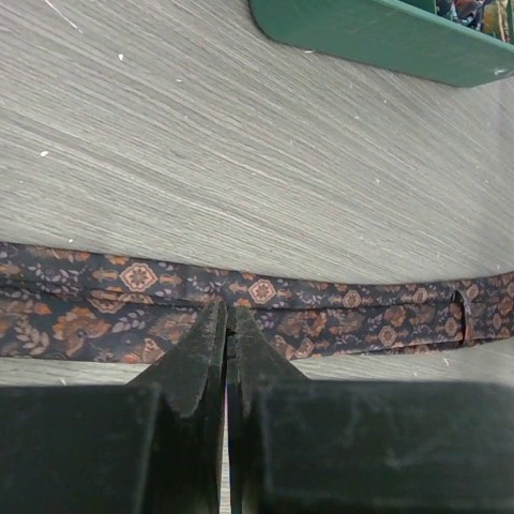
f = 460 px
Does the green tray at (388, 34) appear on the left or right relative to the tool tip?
right
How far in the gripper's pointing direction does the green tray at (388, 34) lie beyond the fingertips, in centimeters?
23.1
